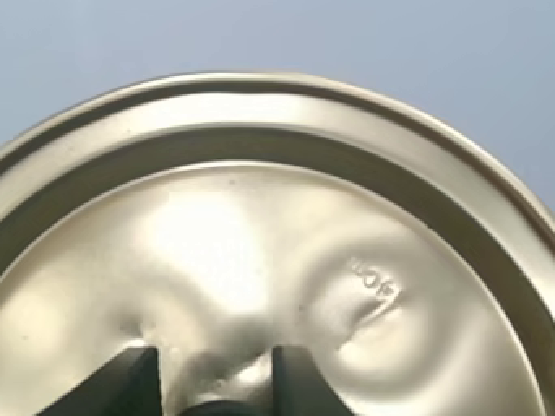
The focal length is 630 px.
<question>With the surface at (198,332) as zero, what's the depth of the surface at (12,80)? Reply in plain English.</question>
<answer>16.4 cm farther.</answer>
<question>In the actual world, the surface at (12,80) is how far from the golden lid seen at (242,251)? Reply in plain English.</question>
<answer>About 21.3 cm.</answer>
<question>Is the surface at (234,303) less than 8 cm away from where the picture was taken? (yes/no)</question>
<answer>no</answer>
